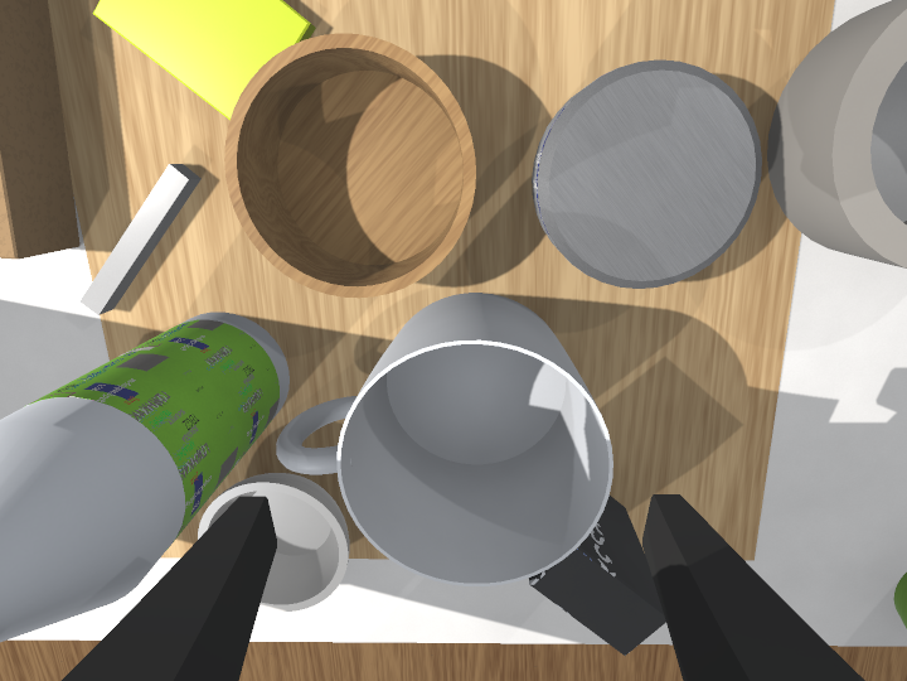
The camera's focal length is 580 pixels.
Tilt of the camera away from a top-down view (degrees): 17
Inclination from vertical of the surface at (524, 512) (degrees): 2
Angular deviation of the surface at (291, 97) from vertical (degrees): 3
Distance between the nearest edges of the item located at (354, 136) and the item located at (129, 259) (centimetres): 3.1
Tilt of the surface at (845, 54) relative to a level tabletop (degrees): 90
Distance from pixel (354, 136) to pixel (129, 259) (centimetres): 11.6
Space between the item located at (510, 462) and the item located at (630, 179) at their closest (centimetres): 2.8
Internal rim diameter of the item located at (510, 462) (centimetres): 9.3
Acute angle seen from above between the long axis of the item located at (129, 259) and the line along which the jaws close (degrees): 49
